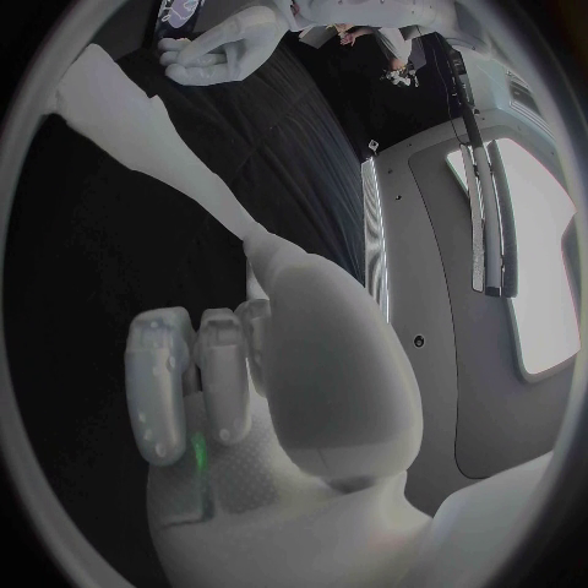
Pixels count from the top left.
Now determine: the point at x=232, y=245 or the point at x=379, y=263, which is farther from the camera?
=> point at x=379, y=263
Judging from the image, how far is the point at x=388, y=210 from the point at x=419, y=272? I need it in metres. Digits only.
=> 0.81
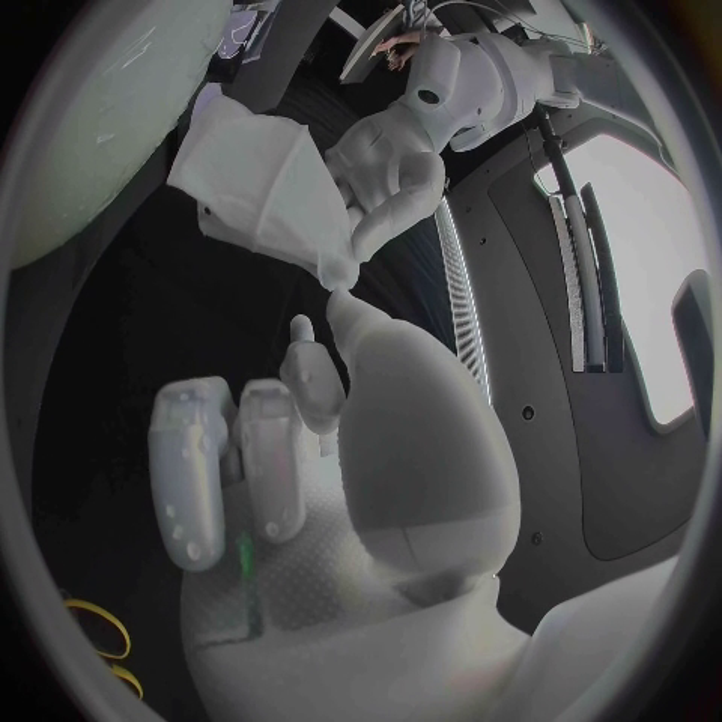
Now determine: the point at x=474, y=283 or the point at x=390, y=276, which is farther from the camera?
=> point at x=474, y=283
Judging from the image, how far is the point at x=390, y=276 from the point at x=262, y=342? I need it in metres. Digits only.
=> 0.84
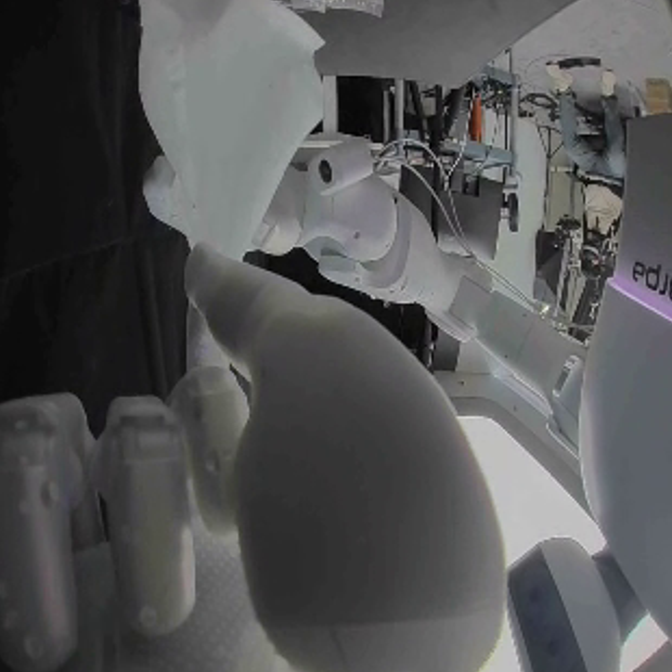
Now determine: the point at x=55, y=187 or the point at x=20, y=334, which is farther from the camera?
=> point at x=55, y=187
Judging from the image, how far is the point at x=44, y=311 from the point at x=57, y=248? I need it in metres. Digits only.
=> 0.12
